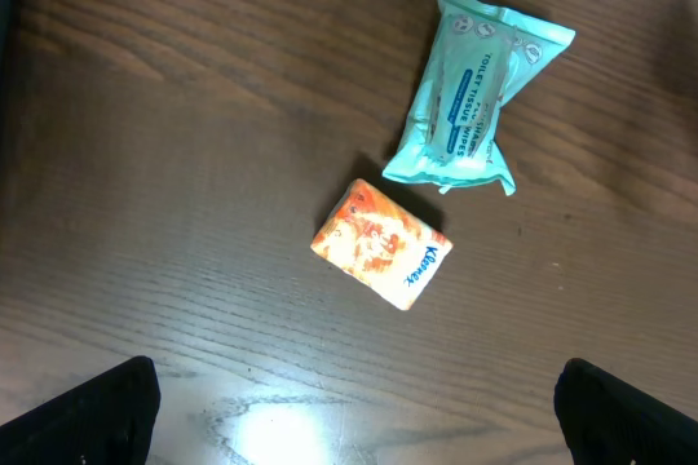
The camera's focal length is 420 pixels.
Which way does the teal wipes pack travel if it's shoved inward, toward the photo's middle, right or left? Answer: left
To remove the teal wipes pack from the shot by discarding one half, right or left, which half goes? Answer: right
